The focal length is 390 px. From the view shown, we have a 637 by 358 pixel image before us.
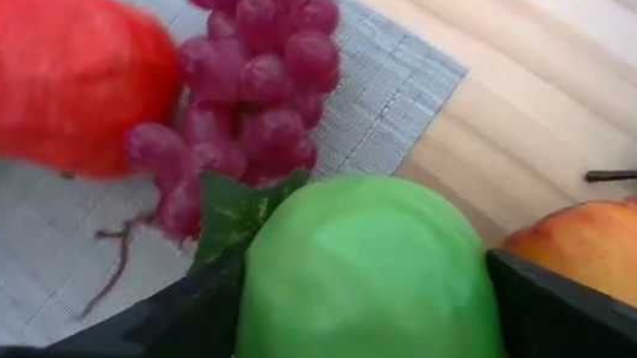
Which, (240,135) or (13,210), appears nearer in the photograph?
(240,135)

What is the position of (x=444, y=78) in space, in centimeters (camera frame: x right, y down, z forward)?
(5.6, -4.4, 17.4)

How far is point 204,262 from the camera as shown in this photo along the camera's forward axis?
0.125 metres

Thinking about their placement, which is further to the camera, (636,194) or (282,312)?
(636,194)

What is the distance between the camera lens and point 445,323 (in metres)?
0.080

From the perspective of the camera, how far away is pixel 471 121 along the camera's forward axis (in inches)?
6.61

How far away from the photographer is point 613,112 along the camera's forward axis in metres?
0.162

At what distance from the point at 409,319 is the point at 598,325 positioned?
33mm

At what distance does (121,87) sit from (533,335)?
0.135 metres

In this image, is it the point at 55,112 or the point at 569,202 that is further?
the point at 569,202

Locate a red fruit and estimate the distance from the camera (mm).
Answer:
[52, 74], 119 mm

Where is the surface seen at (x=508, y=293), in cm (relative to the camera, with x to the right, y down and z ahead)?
(4.5, 2.7, 9.0)

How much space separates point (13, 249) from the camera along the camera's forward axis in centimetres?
17.6

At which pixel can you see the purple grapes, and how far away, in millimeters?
(245, 91), 131 millimeters

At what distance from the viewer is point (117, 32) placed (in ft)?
0.425

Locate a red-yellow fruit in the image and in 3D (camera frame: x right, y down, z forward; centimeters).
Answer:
(621, 261), at (7.6, 2.1, 9.4)

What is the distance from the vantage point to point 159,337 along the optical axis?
0.202 feet

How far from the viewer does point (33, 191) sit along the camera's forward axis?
18.2 centimetres

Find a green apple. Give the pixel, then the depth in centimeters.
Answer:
(365, 297), 8.1 centimeters

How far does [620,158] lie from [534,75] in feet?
0.162
